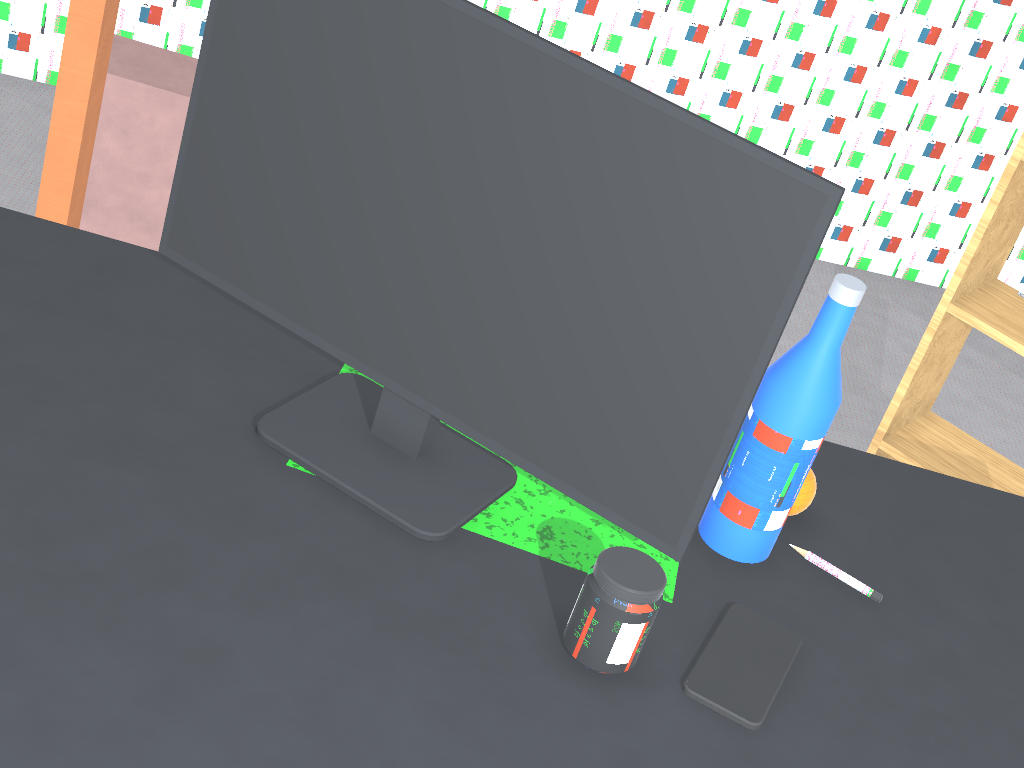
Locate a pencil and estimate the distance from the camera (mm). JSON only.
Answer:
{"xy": [839, 574], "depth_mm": 1663}

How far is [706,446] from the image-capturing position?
1430mm

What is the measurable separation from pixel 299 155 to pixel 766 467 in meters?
0.524

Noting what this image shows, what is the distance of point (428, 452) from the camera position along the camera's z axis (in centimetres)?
162.5

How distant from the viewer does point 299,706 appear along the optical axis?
130.0 centimetres

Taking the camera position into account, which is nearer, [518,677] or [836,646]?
[518,677]

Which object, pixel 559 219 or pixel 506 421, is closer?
pixel 559 219

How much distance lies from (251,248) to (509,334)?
28.6 cm

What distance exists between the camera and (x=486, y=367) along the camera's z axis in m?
1.518

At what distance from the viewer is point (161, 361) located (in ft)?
5.384

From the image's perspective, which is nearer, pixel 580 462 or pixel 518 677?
pixel 518 677

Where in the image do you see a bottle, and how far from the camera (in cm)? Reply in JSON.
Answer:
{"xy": [781, 435], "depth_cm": 156.7}

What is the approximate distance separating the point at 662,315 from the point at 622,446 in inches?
5.20

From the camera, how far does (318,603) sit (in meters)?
1.408

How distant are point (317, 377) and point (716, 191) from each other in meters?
0.524

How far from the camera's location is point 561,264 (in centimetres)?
144.2

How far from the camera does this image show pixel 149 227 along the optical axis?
10.482ft

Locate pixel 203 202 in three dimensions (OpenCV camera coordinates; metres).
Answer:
(-0.297, -0.175, 1.620)

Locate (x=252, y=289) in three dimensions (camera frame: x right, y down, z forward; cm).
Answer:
(-25.1, -9.1, 162.6)
